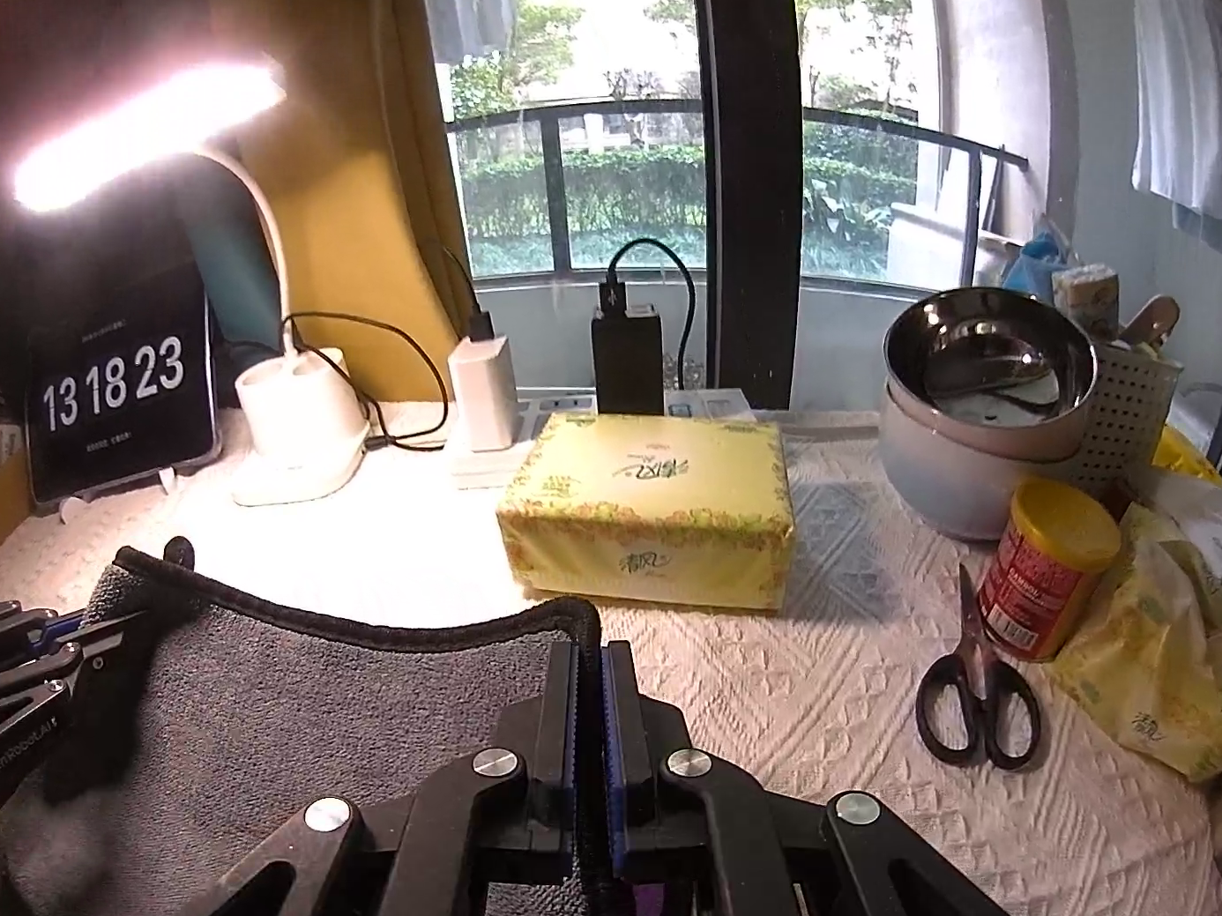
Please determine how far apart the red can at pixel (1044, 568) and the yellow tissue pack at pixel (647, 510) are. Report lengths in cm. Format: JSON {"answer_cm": 16.9}
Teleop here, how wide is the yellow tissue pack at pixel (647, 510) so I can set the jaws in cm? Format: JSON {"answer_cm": 11.9}
